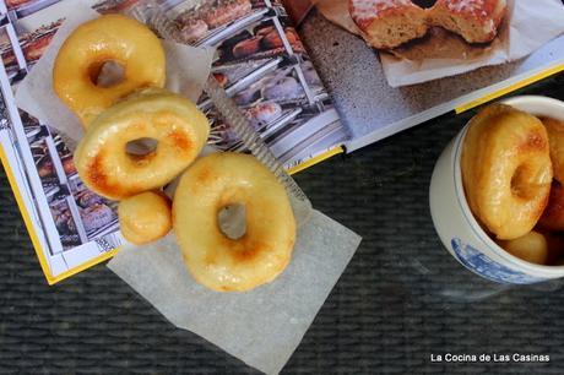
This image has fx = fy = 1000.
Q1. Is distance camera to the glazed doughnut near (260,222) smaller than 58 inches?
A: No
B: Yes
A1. B

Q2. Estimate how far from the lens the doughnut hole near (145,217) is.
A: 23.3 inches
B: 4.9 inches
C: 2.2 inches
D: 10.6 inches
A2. A

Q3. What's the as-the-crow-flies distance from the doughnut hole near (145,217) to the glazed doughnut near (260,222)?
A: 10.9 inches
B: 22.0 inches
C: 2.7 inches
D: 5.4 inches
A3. C

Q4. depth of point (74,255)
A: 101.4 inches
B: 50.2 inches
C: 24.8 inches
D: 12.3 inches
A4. C

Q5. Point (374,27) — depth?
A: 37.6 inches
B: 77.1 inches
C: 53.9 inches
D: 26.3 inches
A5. D

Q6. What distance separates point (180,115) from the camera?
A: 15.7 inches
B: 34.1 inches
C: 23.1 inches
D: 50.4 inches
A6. C

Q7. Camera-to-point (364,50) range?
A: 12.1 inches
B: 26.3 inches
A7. B

